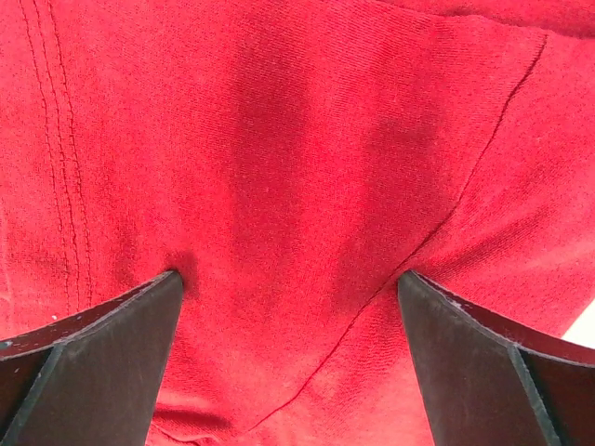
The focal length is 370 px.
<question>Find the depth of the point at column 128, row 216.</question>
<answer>0.138 m.</answer>
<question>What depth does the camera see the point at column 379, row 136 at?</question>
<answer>0.124 m.</answer>
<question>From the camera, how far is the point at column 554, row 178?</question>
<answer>0.121 m.</answer>
